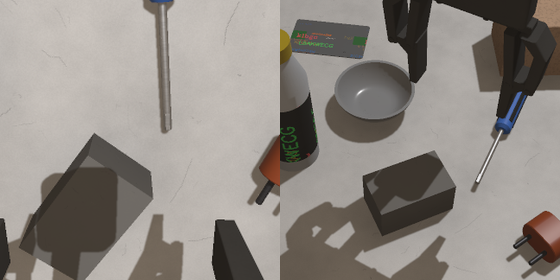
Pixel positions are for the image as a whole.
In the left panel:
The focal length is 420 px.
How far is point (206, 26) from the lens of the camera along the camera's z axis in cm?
23.5

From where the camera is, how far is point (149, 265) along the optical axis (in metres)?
0.287

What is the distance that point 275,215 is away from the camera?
27.5 centimetres

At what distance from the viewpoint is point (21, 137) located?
25.5cm

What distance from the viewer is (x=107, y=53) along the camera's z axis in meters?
0.239

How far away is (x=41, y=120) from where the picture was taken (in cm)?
25.2

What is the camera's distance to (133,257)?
0.285m

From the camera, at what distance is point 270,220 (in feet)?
0.908
